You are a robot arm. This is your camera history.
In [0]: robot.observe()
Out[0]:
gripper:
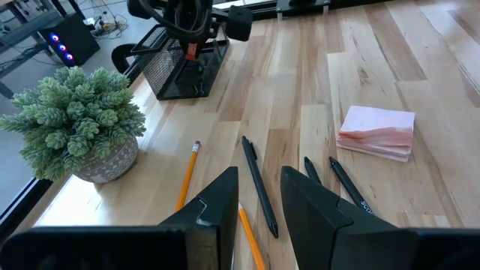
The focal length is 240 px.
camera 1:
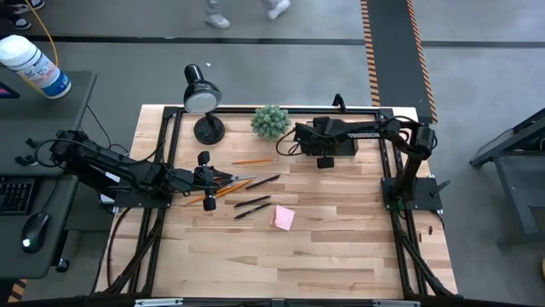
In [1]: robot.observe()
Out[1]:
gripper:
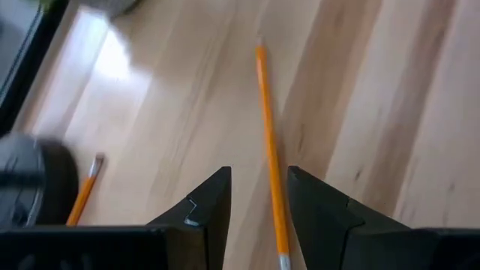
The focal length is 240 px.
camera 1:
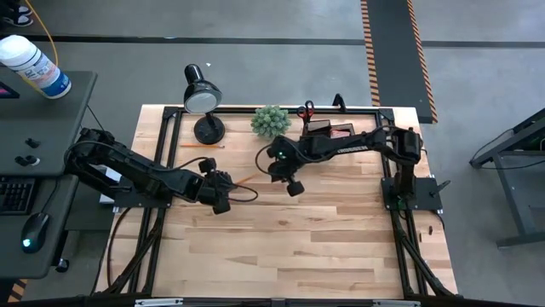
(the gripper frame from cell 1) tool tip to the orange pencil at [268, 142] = 2.9 in
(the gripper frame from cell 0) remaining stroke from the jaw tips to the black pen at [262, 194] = 5.3 in
